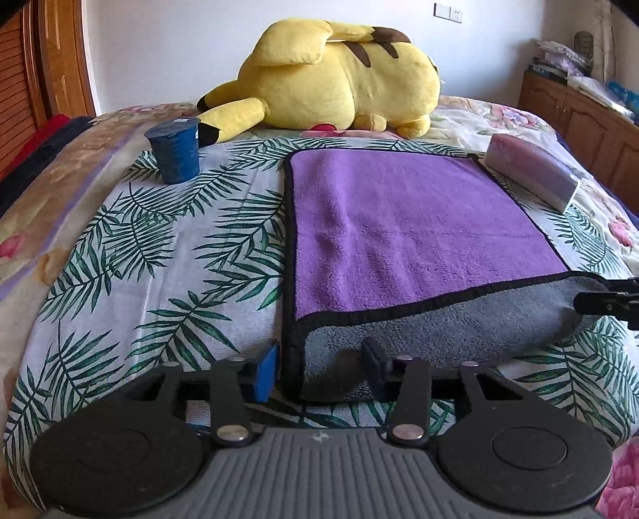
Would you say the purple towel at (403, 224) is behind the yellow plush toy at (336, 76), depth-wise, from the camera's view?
nope
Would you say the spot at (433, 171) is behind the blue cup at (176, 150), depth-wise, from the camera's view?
yep
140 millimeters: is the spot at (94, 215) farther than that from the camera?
yep
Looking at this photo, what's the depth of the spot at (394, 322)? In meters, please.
It's roughly 0.169 meters from the lens.
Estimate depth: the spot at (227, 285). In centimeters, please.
The depth is 19.9 centimeters.
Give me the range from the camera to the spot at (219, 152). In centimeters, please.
Around 36.1 centimeters.
